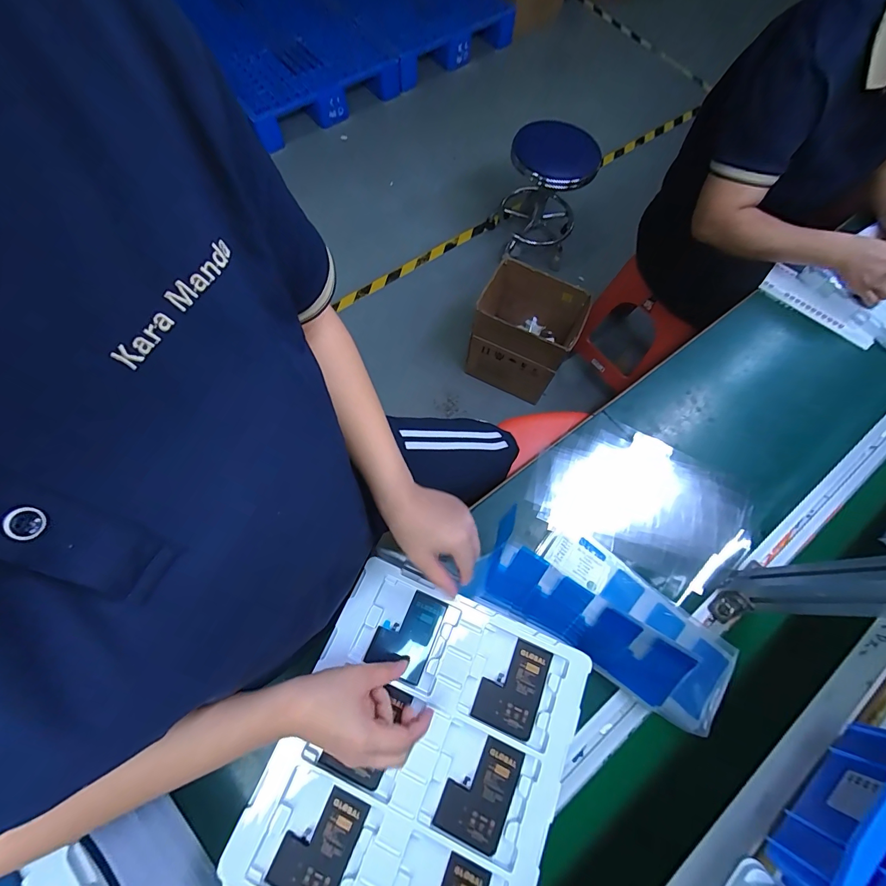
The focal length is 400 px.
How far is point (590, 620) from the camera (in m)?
0.463
